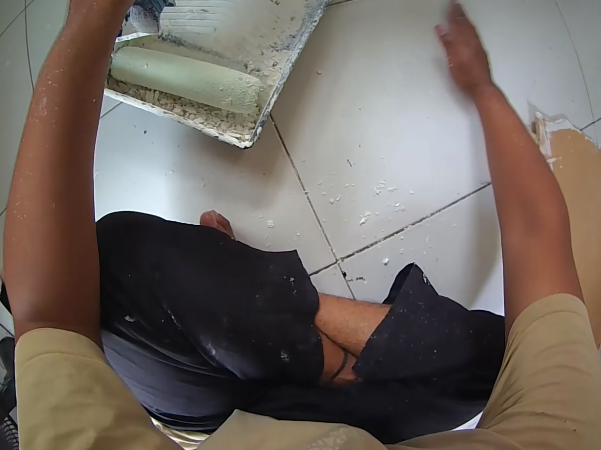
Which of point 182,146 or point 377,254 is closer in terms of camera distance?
point 182,146

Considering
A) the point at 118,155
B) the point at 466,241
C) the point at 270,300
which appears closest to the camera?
the point at 270,300

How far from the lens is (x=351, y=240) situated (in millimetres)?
493

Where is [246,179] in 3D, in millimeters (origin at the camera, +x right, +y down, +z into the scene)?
(-82, -69, 448)

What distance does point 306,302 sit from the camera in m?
0.42

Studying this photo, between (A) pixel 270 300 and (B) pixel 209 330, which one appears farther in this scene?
(A) pixel 270 300

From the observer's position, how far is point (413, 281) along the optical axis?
456mm

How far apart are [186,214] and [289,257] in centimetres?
17.5

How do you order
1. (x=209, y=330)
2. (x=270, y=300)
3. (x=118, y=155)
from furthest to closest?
(x=118, y=155), (x=270, y=300), (x=209, y=330)

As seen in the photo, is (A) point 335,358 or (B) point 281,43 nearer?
(B) point 281,43

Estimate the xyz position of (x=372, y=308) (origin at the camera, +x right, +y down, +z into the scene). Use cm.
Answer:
(11.3, 13.5, 45.9)

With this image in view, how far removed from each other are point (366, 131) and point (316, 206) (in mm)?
144

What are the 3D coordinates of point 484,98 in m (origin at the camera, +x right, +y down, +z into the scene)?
(0.283, -0.200, 0.376)

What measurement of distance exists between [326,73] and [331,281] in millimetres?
344

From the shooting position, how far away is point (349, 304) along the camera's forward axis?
45.8 cm

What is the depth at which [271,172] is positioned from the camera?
0.45m

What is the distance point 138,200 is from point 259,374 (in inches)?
12.69

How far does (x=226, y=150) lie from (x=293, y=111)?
0.383 ft

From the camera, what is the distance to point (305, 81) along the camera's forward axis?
16.53 inches

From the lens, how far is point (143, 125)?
1.346 feet

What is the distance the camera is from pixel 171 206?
1.453 feet

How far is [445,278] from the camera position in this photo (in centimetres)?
53.1

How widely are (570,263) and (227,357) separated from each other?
0.40 m
